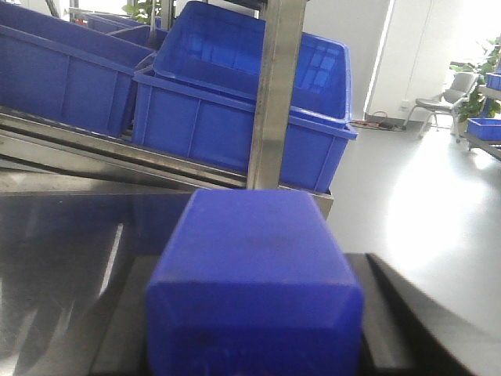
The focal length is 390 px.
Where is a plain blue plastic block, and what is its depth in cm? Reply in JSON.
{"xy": [254, 294], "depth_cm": 7.1}
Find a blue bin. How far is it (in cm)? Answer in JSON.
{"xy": [66, 74], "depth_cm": 83.1}
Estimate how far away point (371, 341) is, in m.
0.078
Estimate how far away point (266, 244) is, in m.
0.084
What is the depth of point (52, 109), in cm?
85.6
